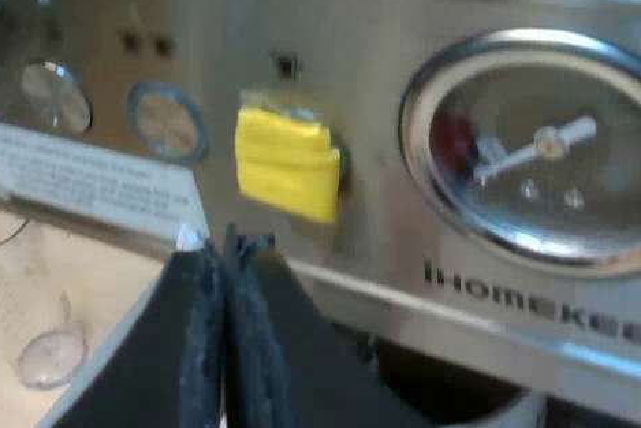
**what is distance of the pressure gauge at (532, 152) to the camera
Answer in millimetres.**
137 mm

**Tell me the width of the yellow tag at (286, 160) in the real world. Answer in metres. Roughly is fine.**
0.02 m

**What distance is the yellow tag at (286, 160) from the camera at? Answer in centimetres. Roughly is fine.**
16 cm

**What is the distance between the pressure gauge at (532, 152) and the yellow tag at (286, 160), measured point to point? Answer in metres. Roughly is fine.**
0.04 m

